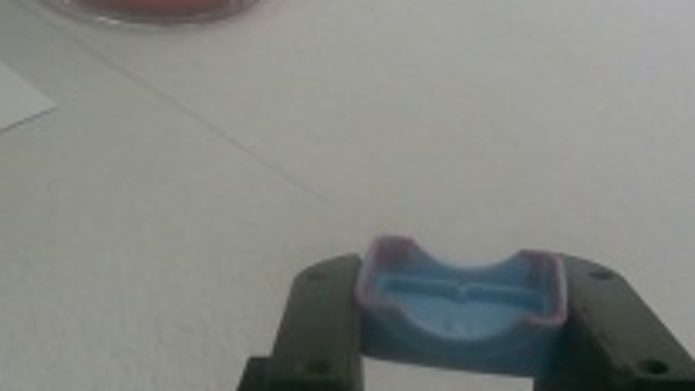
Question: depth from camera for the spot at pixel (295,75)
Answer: approx. 230mm

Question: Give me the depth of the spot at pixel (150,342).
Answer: approx. 153mm

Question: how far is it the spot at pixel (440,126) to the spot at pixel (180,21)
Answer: approx. 91mm

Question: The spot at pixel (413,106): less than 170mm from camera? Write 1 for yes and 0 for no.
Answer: 0

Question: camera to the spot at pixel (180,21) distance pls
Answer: approx. 245mm

